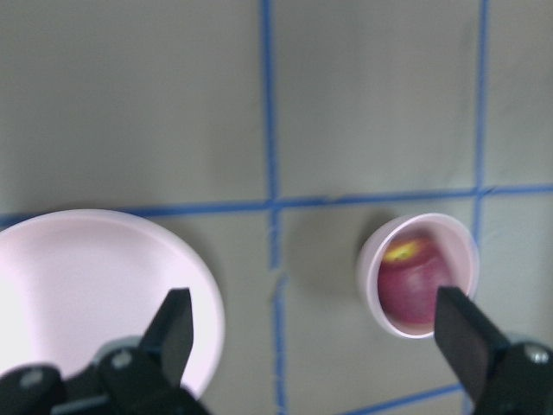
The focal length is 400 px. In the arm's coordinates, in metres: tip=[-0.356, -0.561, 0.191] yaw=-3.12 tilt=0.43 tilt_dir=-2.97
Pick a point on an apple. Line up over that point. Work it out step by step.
Apple: pixel (413, 270)
Where the gripper would land: (206, 223)
Gap right in the picture ≈ 0.187 m
Gap up in the picture ≈ -0.056 m
Picture right, in the arm's axes = (cos(yaw), sin(yaw)) = (cos(-3.12), sin(-3.12)) = (-1.000, -0.022)
Picture up, in the arm's axes = (-sin(yaw), cos(yaw)) = (0.022, -1.000)
Move = gap right · picture right + gap up · picture up = 0.187 · (-1.000, -0.022) + (-0.056) · (0.022, -1.000) = (-0.188, 0.052) m
New position = tip + move = (-0.356, -0.561) + (-0.188, 0.052) = (-0.544, -0.509) m
Length of the move = √((-0.188)² + 0.052²) = 0.195 m
Lined up before moving (within 0.02 m)? 0.195 ≥ 0.02, so no
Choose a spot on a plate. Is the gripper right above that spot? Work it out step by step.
Plate: pixel (87, 276)
Where the gripper would land: (206, 223)
Gap right in the picture ≈ -0.091 m
Gap up in the picture ≈ -0.030 m
Picture right, in the arm's axes = (cos(yaw), sin(yaw)) = (cos(-3.12), sin(-3.12)) = (-1.000, -0.022)
Picture up, in the arm's axes = (-sin(yaw), cos(yaw)) = (0.022, -1.000)
Move = gap right · picture right + gap up · picture up = -0.091 · (-1.000, -0.022) + (-0.030) · (0.022, -1.000) = (0.090, 0.032) m
New position = tip + move = (-0.356, -0.561) + (0.090, 0.032) = (-0.266, -0.529) m
Length of the move = √(0.090² + 0.032²) = 0.096 m
Lined up (within 0.02 m)? 0.096 ≥ 0.02, so no
